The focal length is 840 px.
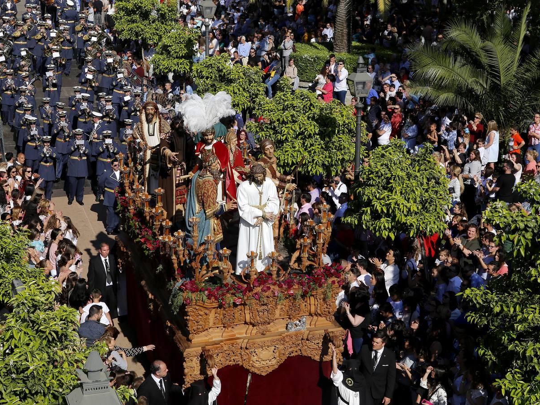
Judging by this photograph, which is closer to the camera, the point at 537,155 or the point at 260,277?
the point at 260,277

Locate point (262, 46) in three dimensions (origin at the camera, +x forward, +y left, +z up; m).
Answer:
(28.08, 0.25, 5.22)

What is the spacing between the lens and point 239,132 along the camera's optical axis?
1926 centimetres

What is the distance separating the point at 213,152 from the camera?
1309 centimetres

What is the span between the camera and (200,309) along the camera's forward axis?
11714 millimetres

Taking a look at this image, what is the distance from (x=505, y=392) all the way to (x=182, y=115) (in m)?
7.55

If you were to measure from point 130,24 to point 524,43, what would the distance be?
47.0ft

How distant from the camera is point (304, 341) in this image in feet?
40.5

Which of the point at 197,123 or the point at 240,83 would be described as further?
the point at 240,83

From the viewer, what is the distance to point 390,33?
28225 mm

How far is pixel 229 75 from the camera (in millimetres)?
20839

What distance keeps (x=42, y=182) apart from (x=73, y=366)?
13209 millimetres

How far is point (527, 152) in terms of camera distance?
16.7m

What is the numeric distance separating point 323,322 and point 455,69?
391 inches

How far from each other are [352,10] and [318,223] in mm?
15548

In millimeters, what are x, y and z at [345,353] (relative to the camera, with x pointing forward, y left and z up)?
(12975, -1165, -2334)

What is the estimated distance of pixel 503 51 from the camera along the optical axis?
66.0ft

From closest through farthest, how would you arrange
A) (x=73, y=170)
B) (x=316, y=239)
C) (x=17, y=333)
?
1. (x=17, y=333)
2. (x=316, y=239)
3. (x=73, y=170)

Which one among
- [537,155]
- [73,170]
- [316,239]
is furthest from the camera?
[73,170]

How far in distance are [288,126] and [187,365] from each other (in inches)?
273

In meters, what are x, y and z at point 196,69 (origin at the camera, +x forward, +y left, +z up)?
(21.68, 1.89, 3.44)

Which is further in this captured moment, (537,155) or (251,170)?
(537,155)

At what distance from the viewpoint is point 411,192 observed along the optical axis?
46.0 feet
